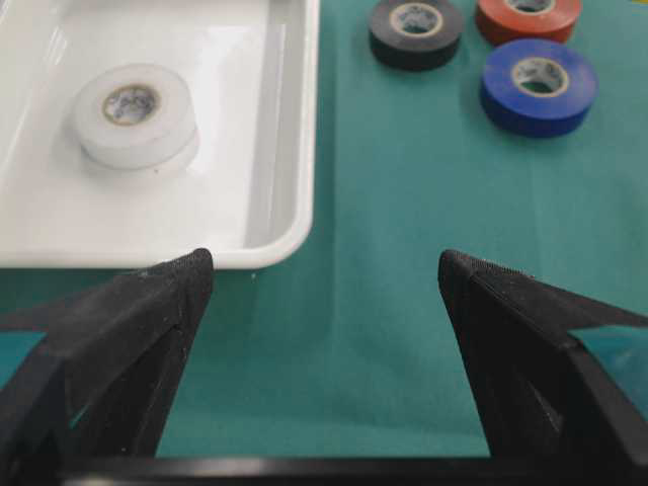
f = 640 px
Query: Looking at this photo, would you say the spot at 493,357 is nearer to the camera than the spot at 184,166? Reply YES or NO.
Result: YES
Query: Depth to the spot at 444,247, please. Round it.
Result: Roughly 15 inches
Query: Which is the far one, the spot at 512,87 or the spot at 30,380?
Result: The spot at 512,87
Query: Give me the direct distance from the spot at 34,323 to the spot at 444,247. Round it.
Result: Roughly 12 inches
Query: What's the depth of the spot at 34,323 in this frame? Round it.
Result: Roughly 4 inches
